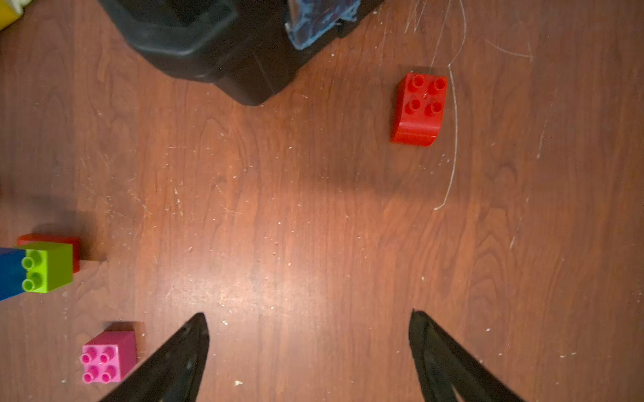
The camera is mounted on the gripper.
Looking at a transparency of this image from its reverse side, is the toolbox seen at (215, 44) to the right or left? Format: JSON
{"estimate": "right"}
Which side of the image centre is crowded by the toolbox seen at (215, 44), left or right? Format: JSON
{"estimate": "left"}
